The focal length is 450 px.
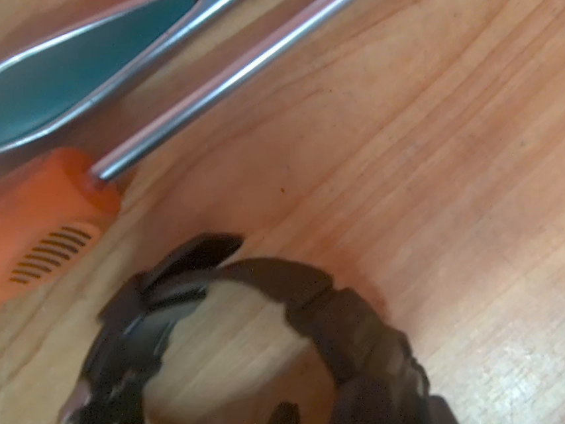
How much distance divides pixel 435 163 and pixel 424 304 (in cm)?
3.8

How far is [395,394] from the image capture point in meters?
0.085

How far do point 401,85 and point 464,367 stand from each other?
0.077 metres

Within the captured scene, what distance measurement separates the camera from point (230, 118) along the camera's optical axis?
126 mm

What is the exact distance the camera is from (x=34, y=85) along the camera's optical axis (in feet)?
0.399

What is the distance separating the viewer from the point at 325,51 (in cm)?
12.1

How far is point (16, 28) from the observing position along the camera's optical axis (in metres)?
0.132

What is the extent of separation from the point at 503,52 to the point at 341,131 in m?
0.050

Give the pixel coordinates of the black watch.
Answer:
(346, 326)

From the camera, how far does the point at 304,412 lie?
5.19 inches

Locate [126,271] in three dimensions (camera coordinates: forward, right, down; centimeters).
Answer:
(13.5, -4.2, 1.5)

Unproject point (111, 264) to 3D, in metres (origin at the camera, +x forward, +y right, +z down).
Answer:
(0.136, -0.046, 0.013)

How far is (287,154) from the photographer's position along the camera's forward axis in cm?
12.5

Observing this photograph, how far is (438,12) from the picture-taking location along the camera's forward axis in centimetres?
11.5

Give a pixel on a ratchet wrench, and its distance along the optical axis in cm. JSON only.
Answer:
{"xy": [167, 10], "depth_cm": 11.9}

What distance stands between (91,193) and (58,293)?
37 millimetres
